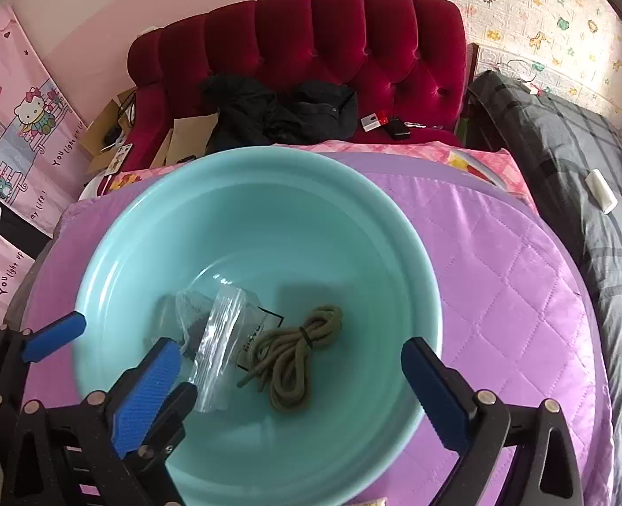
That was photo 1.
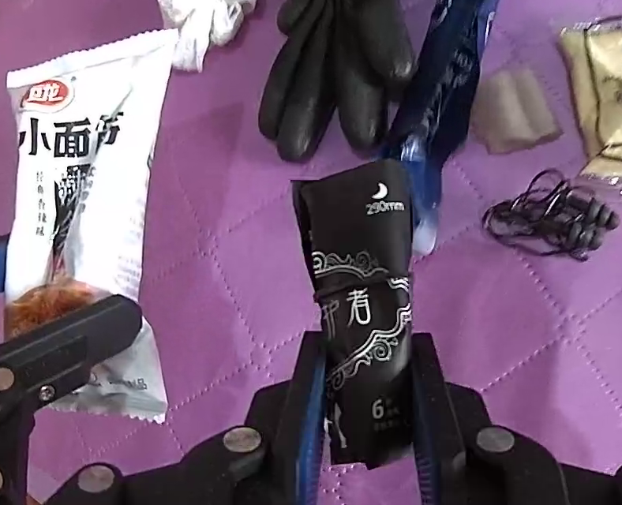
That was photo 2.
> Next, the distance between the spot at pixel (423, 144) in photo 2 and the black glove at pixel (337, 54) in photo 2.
0.059 m
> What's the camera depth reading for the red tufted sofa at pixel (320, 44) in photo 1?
0.706 m
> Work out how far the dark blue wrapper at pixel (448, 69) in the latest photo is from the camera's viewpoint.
0.193 m
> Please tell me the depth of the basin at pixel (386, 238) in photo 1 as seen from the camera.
0.173 m
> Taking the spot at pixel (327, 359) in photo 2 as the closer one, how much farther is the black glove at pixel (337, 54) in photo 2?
0.096 m
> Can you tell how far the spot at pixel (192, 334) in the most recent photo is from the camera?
0.226 m
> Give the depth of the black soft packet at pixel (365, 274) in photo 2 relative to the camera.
0.117 m
